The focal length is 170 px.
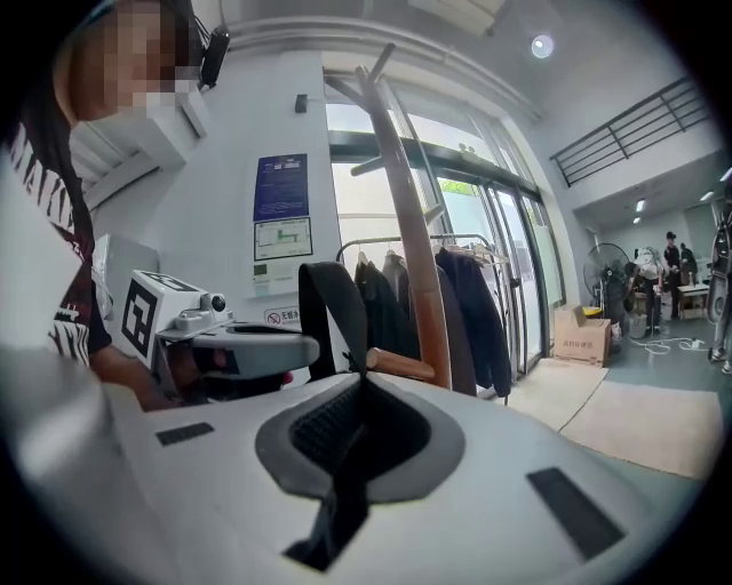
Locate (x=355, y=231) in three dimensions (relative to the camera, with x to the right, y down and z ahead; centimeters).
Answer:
(-8.0, -45.4, 126.1)

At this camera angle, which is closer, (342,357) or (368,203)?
(342,357)

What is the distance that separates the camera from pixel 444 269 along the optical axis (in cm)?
81.4

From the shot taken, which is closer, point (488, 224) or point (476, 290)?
point (476, 290)

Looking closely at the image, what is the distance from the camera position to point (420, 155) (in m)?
1.381

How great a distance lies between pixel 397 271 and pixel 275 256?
0.594 meters

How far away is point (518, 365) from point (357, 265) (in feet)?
7.149

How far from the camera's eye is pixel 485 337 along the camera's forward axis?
2.178ft

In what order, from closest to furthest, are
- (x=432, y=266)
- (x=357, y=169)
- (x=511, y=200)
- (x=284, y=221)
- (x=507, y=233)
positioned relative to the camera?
(x=432, y=266), (x=357, y=169), (x=284, y=221), (x=507, y=233), (x=511, y=200)

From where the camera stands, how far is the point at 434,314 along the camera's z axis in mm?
174

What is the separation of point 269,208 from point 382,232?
824 mm

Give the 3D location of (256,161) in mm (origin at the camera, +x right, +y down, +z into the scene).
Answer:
(-656, -784, 792)

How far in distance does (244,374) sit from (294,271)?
750mm

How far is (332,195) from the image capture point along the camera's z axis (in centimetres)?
87.9

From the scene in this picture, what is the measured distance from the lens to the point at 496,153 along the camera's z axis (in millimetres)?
1898

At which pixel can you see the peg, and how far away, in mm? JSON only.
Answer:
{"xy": [400, 367], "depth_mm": 148}

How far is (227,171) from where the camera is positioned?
2.478 ft

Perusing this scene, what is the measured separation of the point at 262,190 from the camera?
78.9 centimetres
